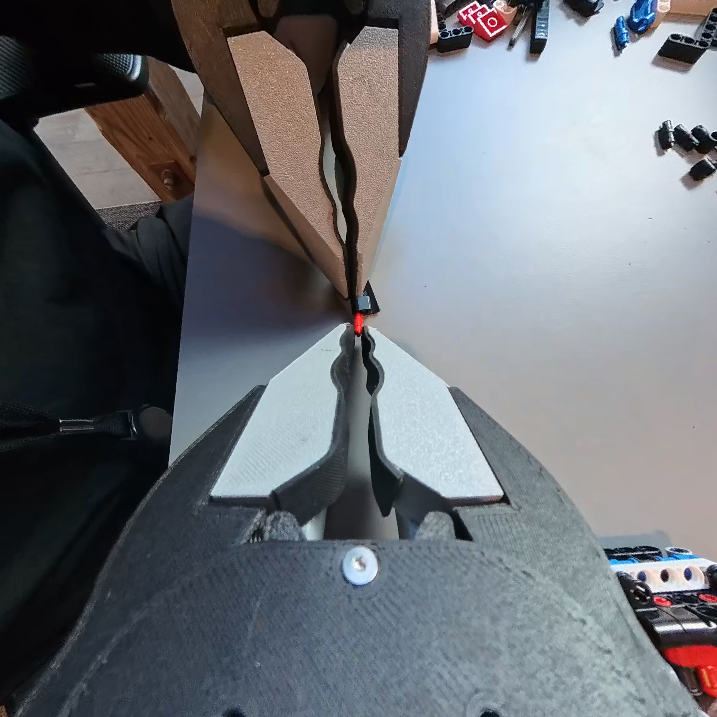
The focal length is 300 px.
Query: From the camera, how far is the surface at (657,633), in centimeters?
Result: 9.0 cm
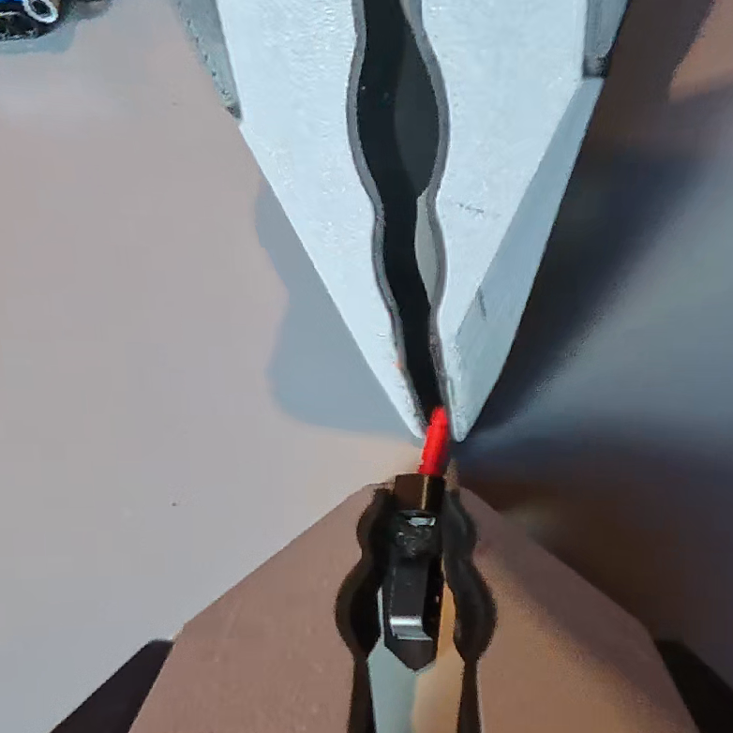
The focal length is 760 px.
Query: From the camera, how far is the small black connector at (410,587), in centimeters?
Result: 13.0 cm
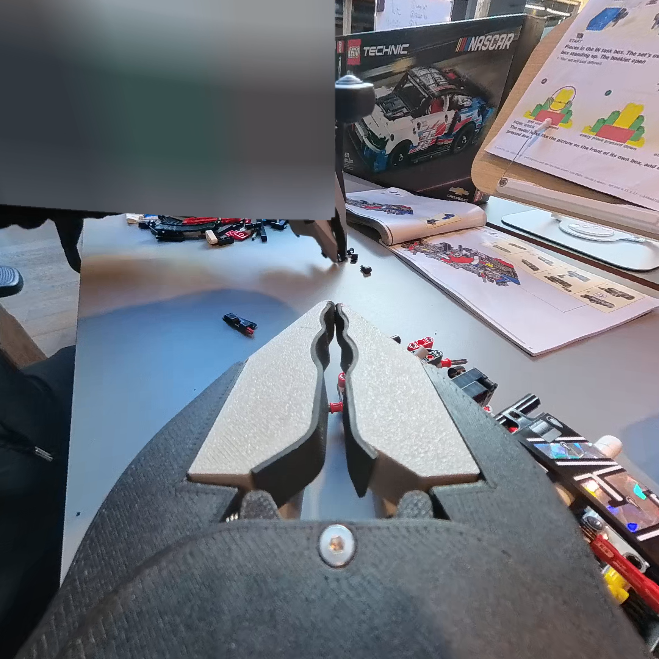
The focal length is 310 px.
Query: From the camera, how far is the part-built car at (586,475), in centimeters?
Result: 11.1 cm
